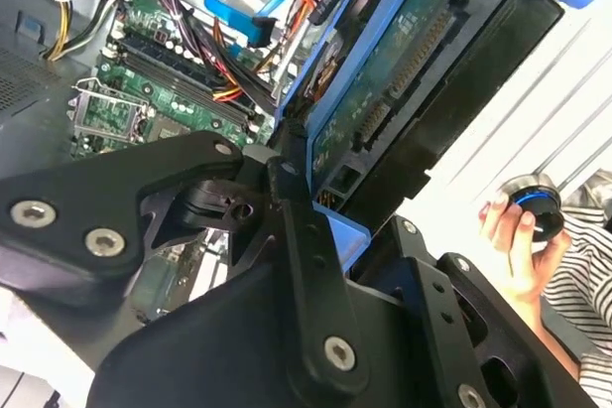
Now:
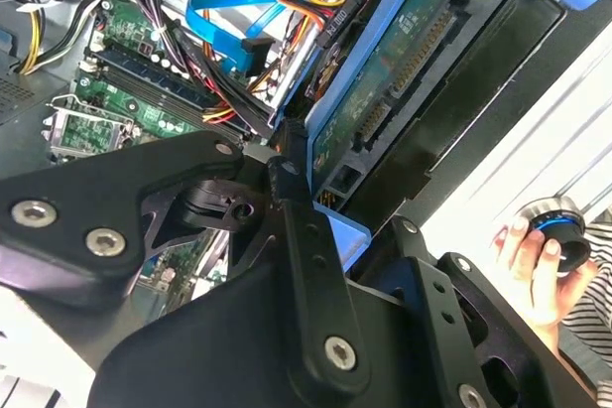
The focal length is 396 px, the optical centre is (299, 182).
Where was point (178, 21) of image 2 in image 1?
[192, 10]
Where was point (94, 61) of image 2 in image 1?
[115, 47]
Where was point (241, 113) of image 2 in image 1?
[248, 91]
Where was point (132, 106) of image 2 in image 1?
[147, 89]
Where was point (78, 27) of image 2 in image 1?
[101, 17]
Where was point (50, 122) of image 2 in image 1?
[74, 103]
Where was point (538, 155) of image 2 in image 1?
[516, 135]
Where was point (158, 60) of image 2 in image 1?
[172, 46]
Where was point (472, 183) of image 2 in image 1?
[457, 161]
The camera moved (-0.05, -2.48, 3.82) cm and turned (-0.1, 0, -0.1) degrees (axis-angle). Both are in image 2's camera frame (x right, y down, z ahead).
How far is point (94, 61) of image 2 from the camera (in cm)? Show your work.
Match in image 1: (115, 47)
Lens distortion: small
With the camera's turn undone = (115, 47) rotated by (0.1, 0, 0.1) degrees = (115, 46)
Parallax in x = 115 − 94 = 21 px
Pixels from centre = 115 − 299 = -184 px
Depth = (focal length × move right − pixels from centre × move ahead) ÷ parallax = (396 × (-0.05) − (-184) × 3.82) ÷ 21 = (-19.8 − (-702.88)) ÷ 21 = 683.08 ÷ 21 = 32.5 cm
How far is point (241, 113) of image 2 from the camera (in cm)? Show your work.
Match in image 1: (248, 91)
Lens distortion: small
With the camera's turn undone = (248, 91) rotated by (0.1, 0, 0.1) degrees = (248, 90)
Parallax in y = 90 − 113 = -23 px
Pixels from centre = 90 − 182 = -92 px
Depth = (focal length × move down − pixels from centre × move ahead) ÷ parallax = (396 × (-2.48) − (-92) × 3.82) ÷ (-23) = (-982.08 − (-351.44)) ÷ (-23) = -630.64 ÷ (-23) = 27.4 cm
